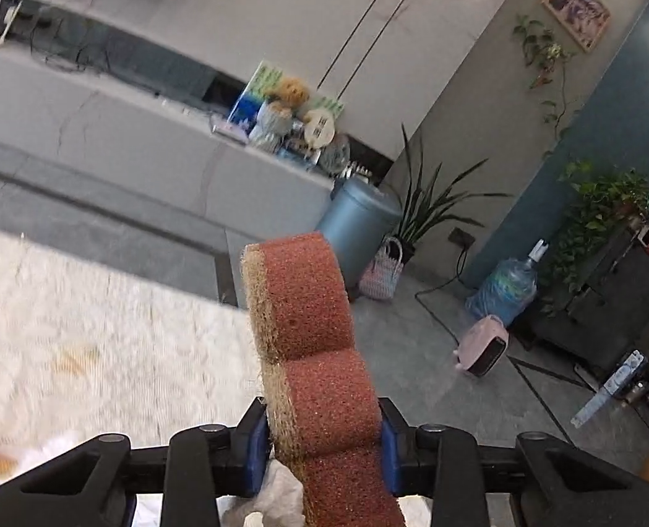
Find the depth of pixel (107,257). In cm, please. 115.0
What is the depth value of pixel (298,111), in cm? 172.5
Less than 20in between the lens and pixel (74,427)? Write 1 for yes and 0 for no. 1
